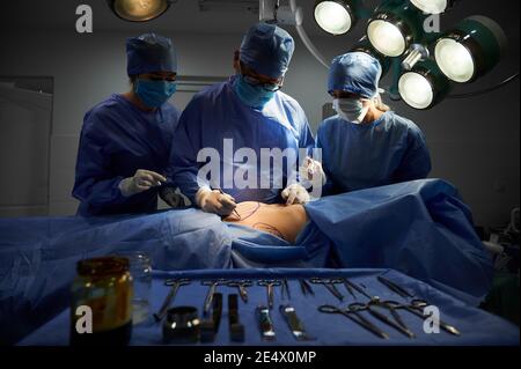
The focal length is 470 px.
Quick check: how far is pixel (12, 315) from the surgical face mask at (154, 91)? Measure in metres. Leave out the unit. 0.867
What depth does the camera see pixel (466, 267) at? Measure in metres. Leave out the unit. 1.190
How much distance lies between the glass jar with amber liquid at (102, 302) and the jar lid at (103, 266), point to point? Measure in metres. Leave out the unit. 0.065
depth check: the jar lid at (103, 266) vs the surgical face mask at (154, 91), which is farther surgical face mask
Depth estimate for the glass jar with amber liquid at (102, 302), please. Measure in metres. Leave out the unit. 0.783
Could you estimate how far pixel (398, 235) is from the camera? Measure in metres. Leave out the unit. 1.273
Say which is nearer to the lens: pixel (12, 315) or pixel (242, 112). pixel (12, 315)
How far are pixel (398, 235) and pixel (242, 112) from each other? Measure in metres. Leave out the unit. 0.680
